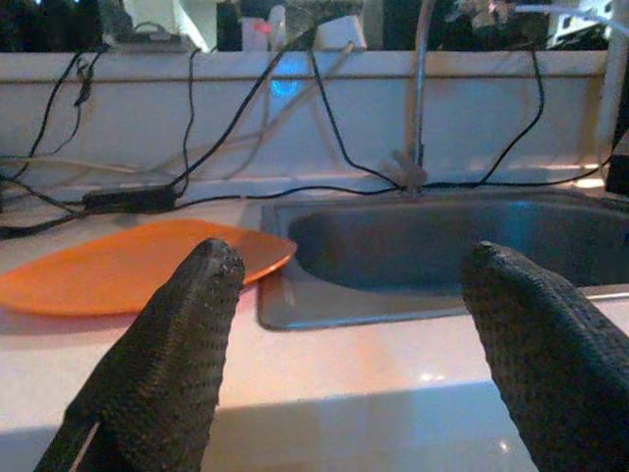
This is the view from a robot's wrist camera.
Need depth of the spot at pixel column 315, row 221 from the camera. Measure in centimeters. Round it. 61 cm
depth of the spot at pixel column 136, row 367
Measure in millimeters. 61 mm
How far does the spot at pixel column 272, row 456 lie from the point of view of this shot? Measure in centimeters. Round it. 20 cm
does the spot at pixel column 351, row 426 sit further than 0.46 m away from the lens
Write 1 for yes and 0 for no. 0
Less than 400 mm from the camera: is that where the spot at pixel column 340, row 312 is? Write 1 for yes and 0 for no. 1
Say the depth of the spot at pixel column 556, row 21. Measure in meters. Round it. 0.70 m
